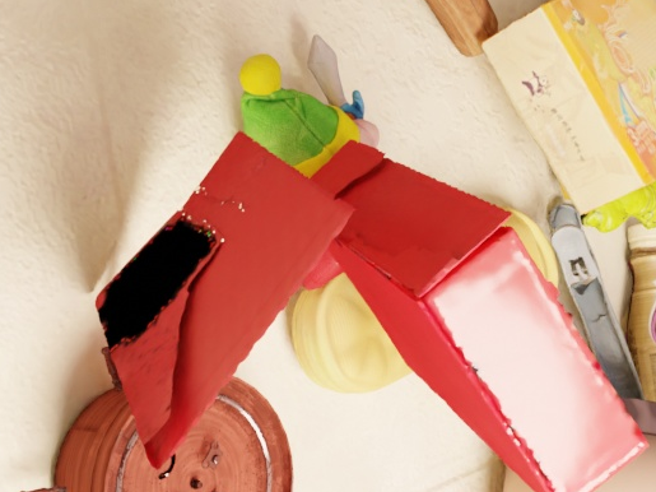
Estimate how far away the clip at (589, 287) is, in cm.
88.0
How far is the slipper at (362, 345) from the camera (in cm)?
78.9
